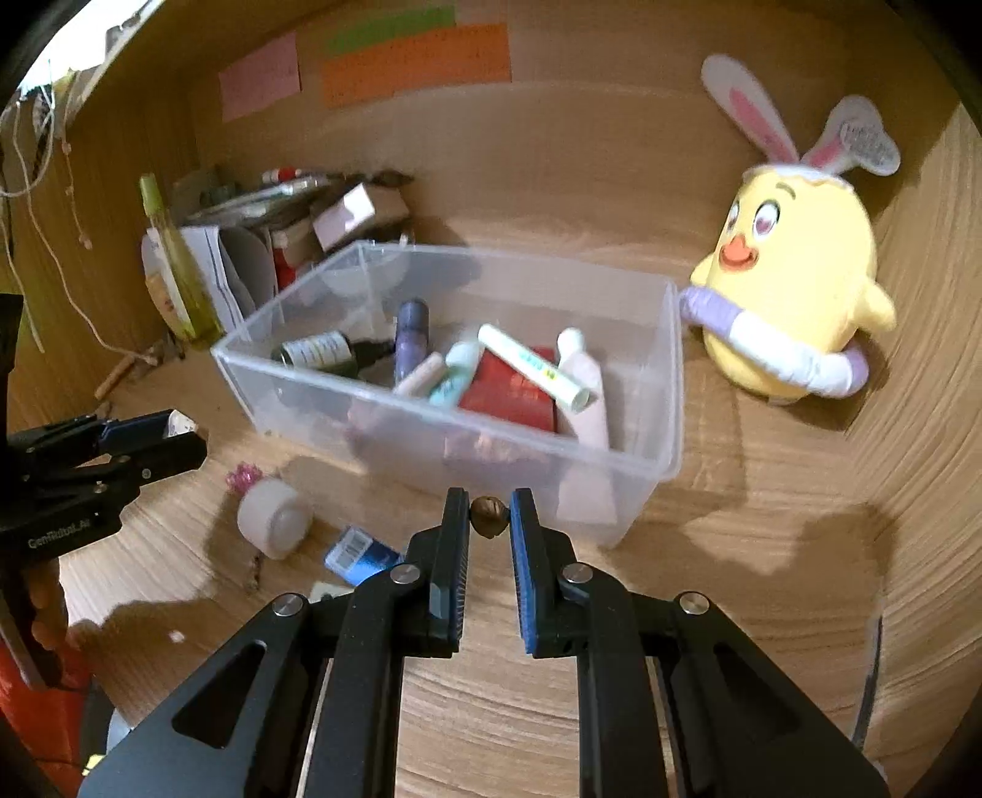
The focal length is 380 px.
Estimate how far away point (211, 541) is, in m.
0.182
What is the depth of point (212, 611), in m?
0.150
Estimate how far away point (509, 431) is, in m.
0.137
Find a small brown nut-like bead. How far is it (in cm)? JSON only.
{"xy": [489, 517], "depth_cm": 12.4}
